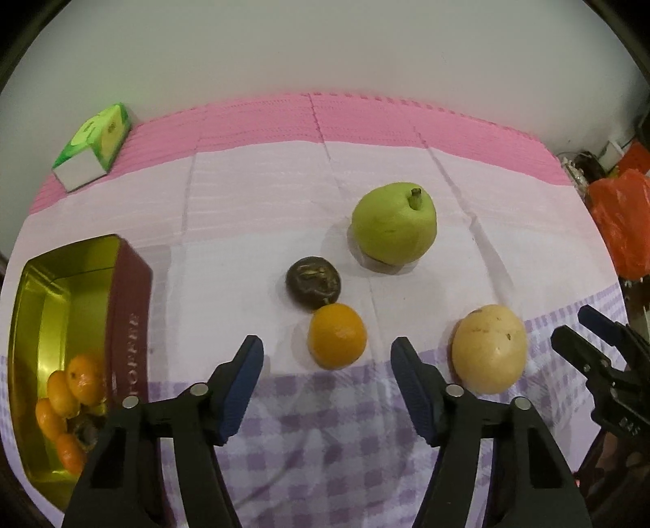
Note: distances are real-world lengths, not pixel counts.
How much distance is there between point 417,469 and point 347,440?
0.059m

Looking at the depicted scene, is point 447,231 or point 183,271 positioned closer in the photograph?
point 183,271

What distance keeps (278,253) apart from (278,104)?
10.20 inches

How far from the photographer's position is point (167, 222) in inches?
7.81

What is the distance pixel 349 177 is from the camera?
0.242 m

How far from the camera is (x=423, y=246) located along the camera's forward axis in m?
0.167

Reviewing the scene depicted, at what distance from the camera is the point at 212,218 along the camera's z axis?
0.669 feet

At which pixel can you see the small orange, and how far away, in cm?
[336, 336], 14.0 cm

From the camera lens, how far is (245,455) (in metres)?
0.126

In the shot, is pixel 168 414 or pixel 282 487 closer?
pixel 168 414

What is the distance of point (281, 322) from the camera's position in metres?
0.170

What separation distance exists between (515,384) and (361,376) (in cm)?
15.1

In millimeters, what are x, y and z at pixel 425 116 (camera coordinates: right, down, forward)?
(168, -266, 333)

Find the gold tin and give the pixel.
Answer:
(61, 284)

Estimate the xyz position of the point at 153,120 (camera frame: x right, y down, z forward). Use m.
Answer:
(-0.286, -0.256, 0.281)

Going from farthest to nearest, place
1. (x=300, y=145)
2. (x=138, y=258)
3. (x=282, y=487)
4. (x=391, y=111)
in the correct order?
1. (x=391, y=111)
2. (x=300, y=145)
3. (x=138, y=258)
4. (x=282, y=487)

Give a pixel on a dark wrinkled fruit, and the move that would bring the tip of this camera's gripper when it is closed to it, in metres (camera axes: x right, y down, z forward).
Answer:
(313, 280), offset (-0.008, -0.031, 0.035)

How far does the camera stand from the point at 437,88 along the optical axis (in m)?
0.320

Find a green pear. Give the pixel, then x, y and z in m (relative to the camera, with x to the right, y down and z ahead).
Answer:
(393, 222), at (0.043, -0.033, 0.154)

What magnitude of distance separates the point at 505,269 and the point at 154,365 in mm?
314

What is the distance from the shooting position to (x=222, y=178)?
22.7 centimetres
